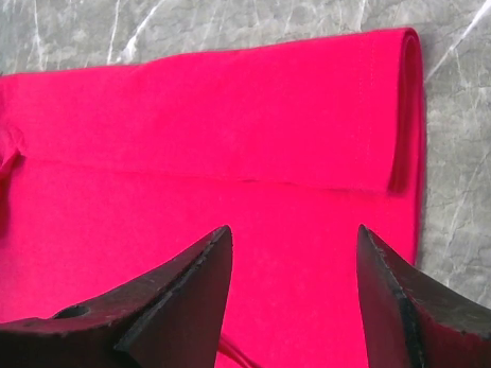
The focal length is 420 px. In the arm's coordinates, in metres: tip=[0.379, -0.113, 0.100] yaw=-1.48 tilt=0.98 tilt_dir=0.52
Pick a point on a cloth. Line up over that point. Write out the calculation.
Cloth: at (100, 170)
Going straight down, the gripper lands at: (383, 219)
Gap right in the image: about -0.256 m
Gap up in the image: about 0.029 m
Image right, in the arm's axes = (cos(yaw), sin(yaw)) = (cos(-1.48), sin(-1.48)) = (0.091, -0.996)
Image up, in the arm's axes = (-sin(yaw), cos(yaw)) = (0.996, 0.091)
Move = gap right * image right + gap up * image up = -0.256 * (0.091, -0.996) + 0.029 * (0.996, 0.091) = (0.006, 0.258) m
Goal = tip + move = (0.379, -0.113) + (0.006, 0.258) = (0.385, 0.145) m
Length of the move = sqrt(0.006^2 + 0.258^2) = 0.258 m
Lined up before the move (within 0.02 m)? 0.258 >= 0.02, so no
